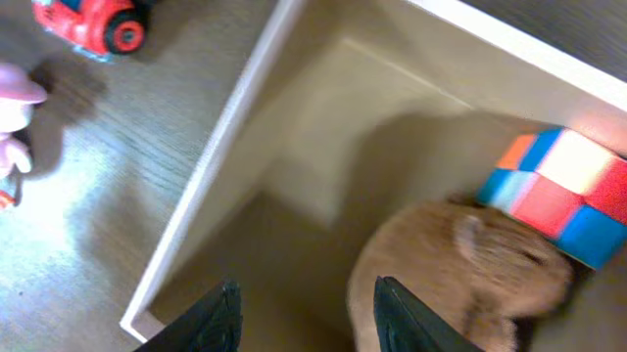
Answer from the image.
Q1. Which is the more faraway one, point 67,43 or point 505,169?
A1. Point 67,43

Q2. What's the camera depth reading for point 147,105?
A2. 251 mm

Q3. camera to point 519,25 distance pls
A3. 197 mm

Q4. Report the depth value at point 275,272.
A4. 238 mm

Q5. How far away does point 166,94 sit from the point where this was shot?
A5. 247 mm

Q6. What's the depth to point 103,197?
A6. 264 mm

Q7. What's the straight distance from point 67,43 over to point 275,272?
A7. 253 mm

